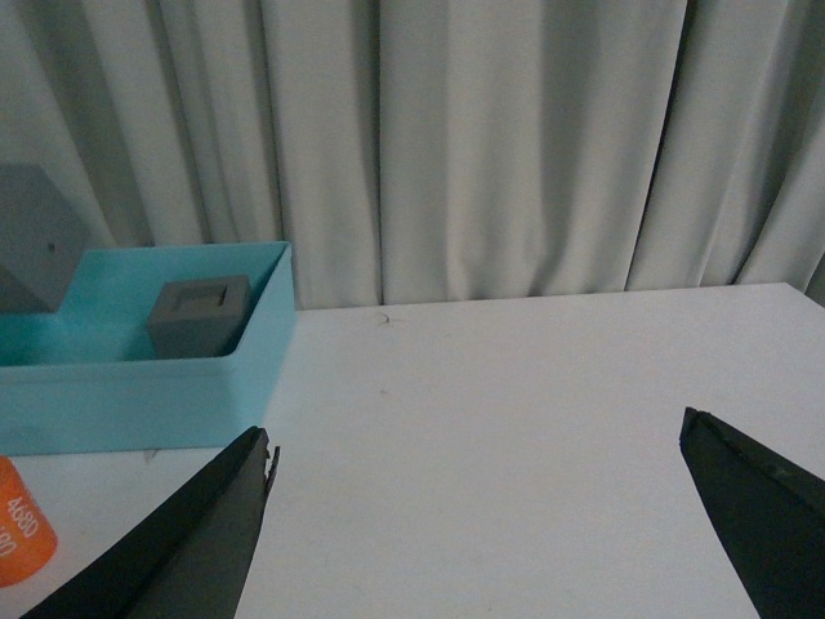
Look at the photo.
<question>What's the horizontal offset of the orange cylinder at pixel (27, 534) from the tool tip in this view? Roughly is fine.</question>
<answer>27 centimeters to the left</answer>
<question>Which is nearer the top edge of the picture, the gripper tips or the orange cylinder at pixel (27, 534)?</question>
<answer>The gripper tips</answer>
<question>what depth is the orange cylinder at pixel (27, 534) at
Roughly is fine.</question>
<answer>35 centimeters</answer>
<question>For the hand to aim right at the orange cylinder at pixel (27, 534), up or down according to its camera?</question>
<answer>Down</answer>
